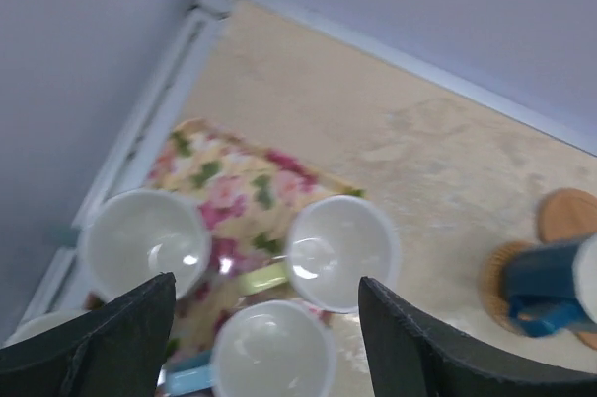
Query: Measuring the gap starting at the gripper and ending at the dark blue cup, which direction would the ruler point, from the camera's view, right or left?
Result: right
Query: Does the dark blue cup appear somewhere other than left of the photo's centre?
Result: yes
